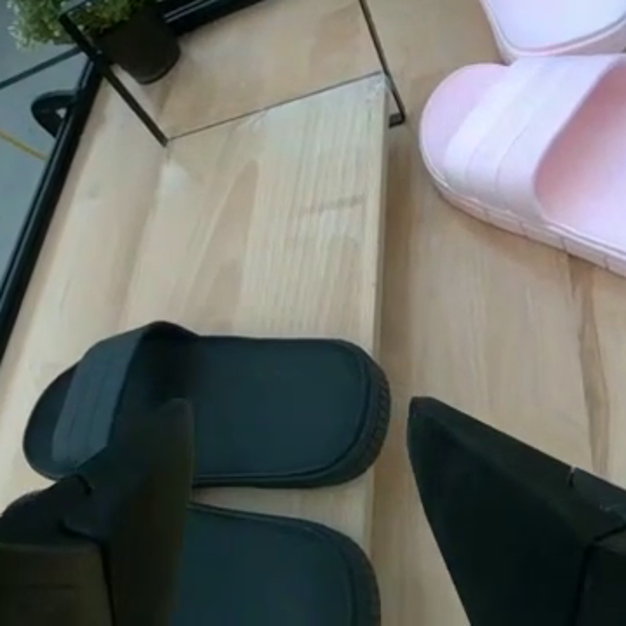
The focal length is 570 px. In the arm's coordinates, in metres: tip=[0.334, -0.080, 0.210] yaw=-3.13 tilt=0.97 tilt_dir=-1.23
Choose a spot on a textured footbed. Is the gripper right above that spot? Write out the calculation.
Textured footbed: at (286, 397)
Spot straight below the gripper: (462, 565)
Error right in the picture ~ -0.064 m
Error up in the picture ~ 0.076 m
Picture right, in the arm's axes = (cos(yaw), sin(yaw)) = (cos(-3.13), sin(-3.13)) = (-1.000, -0.012)
Picture up, in the arm's axes = (-sin(yaw), cos(yaw)) = (0.012, -1.000)
Move = error right * picture right + error up * picture up = -0.064 * (-1.000, -0.012) + 0.076 * (0.012, -1.000) = (0.065, -0.075) m
Goal = tip + move = (0.334, -0.080) + (0.065, -0.075) = (0.399, -0.155) m
Length of the move = sqrt(0.065**2 + (-0.075)**2) = 0.099 m
Lined up (within 0.02 m)? 0.099 >= 0.02, so no
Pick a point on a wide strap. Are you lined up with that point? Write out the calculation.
Wide strap: at (503, 141)
Spot straight below the gripper: (462, 565)
Error right in the picture ~ 0.071 m
Error up in the picture ~ 0.210 m
Picture right, in the arm's axes = (cos(yaw), sin(yaw)) = (cos(-3.13), sin(-3.13)) = (-1.000, -0.012)
Picture up, in the arm's axes = (-sin(yaw), cos(yaw)) = (0.012, -1.000)
Move = error right * picture right + error up * picture up = 0.071 * (-1.000, -0.012) + 0.210 * (0.012, -1.000) = (-0.068, -0.211) m
Goal = tip + move = (0.334, -0.080) + (-0.068, -0.211) = (0.266, -0.291) m
Length of the move = sqrt((-0.068)**2 + (-0.211)**2) = 0.222 m
Lined up (within 0.02 m)? 0.222 >= 0.02, so no
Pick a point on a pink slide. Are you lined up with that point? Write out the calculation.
Pink slide: at (560, 157)
Spot straight below the gripper: (462, 565)
Error right in the picture ~ 0.096 m
Error up in the picture ~ 0.192 m
Picture right, in the arm's axes = (cos(yaw), sin(yaw)) = (cos(-3.13), sin(-3.13)) = (-1.000, -0.012)
Picture up, in the arm's axes = (-sin(yaw), cos(yaw)) = (0.012, -1.000)
Move = error right * picture right + error up * picture up = 0.096 * (-1.000, -0.012) + 0.192 * (0.012, -1.000) = (-0.094, -0.193) m
Goal = tip + move = (0.334, -0.080) + (-0.094, -0.193) = (0.240, -0.273) m
Length of the move = sqrt((-0.094)**2 + (-0.193)**2) = 0.215 m
Lined up (within 0.02 m)? 0.215 >= 0.02, so no
